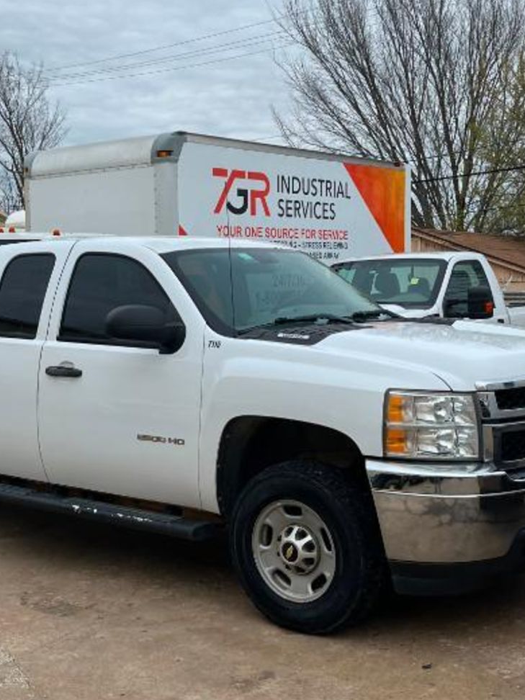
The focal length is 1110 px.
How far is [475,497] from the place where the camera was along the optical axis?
4.88 m

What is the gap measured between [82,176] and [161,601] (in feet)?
22.4

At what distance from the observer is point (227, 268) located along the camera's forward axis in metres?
6.20

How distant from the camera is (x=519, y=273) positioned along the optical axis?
26.7 m

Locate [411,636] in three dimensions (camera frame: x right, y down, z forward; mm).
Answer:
(708, 1369, 5360)

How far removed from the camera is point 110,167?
38.2ft

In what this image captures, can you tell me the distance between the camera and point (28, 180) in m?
12.8

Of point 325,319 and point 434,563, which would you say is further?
point 325,319

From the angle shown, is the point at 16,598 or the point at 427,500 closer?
the point at 427,500

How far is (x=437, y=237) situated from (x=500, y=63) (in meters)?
5.95

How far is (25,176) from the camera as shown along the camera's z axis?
1311 centimetres

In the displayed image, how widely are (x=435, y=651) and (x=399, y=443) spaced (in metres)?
1.01

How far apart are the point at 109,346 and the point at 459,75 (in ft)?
96.3

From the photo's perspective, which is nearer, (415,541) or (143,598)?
(415,541)

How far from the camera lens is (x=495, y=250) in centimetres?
2861

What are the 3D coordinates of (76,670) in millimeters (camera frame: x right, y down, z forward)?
(-837, 1444, 4966)

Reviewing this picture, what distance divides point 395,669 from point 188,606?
54.5 inches

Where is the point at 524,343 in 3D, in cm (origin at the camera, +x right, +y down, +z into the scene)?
(130, -3, 563)

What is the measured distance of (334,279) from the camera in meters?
6.81

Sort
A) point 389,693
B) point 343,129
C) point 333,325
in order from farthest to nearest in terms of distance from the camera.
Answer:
point 343,129
point 333,325
point 389,693

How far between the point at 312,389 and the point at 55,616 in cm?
185

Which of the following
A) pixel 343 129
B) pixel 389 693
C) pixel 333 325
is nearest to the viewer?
pixel 389 693

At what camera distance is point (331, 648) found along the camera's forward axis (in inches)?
204
